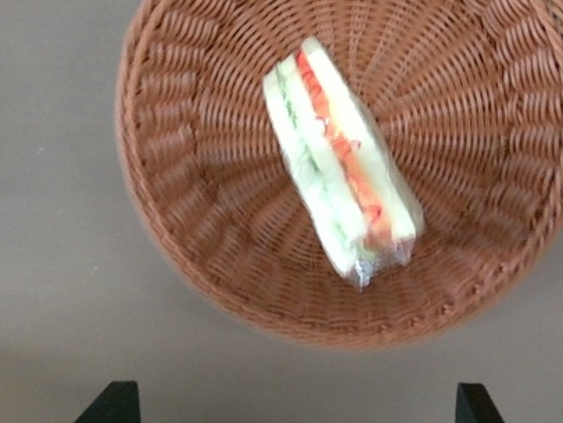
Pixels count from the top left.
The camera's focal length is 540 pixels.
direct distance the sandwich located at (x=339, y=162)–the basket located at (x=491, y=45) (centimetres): 14.6
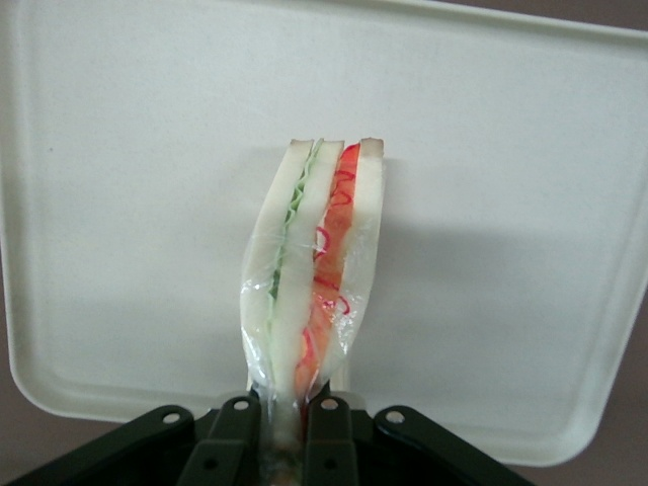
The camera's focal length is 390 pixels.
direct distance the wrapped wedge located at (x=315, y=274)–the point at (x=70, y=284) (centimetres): 19.2
